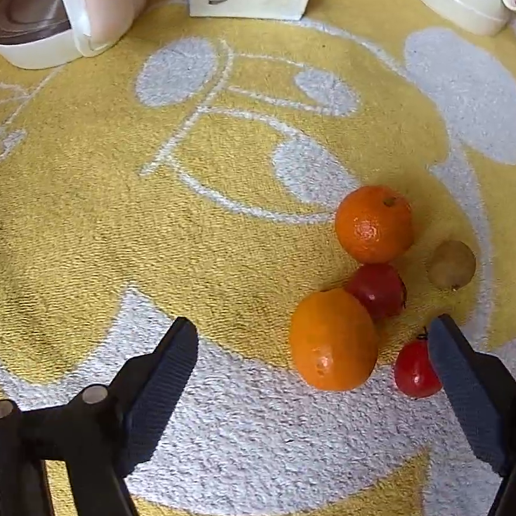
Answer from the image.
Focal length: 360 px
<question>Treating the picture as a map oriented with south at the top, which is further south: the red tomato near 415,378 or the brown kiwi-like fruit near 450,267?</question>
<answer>the brown kiwi-like fruit</answer>
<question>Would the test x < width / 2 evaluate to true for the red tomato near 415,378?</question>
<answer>no</answer>
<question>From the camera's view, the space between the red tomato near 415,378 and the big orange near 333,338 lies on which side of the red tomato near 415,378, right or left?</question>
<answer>left</answer>
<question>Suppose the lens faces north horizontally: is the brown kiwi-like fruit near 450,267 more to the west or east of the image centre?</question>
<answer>east</answer>
